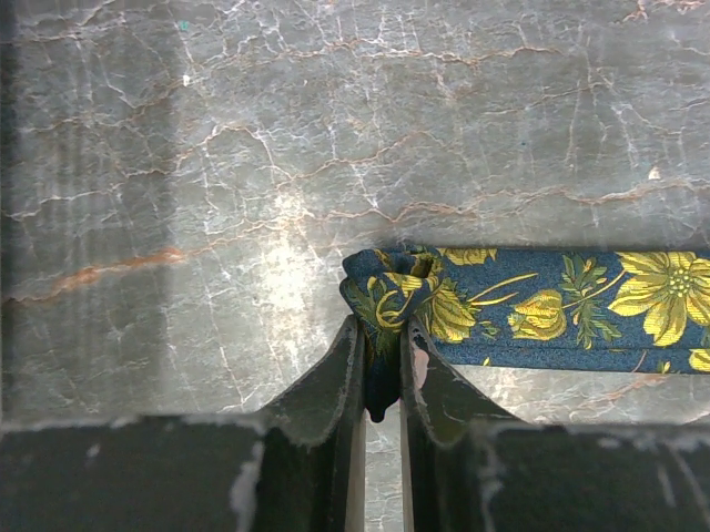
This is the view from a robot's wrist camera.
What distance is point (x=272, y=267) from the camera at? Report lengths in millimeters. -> Estimated at 184 mm.
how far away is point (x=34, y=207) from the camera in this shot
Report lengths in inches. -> Approximately 7.4 in.
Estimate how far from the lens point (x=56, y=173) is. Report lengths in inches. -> The depth is 7.3 in.
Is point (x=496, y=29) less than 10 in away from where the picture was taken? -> yes
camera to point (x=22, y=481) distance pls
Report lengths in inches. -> The camera is 1.3 in from point (x=22, y=481).
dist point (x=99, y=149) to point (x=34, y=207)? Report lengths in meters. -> Somewhere around 0.034 m.
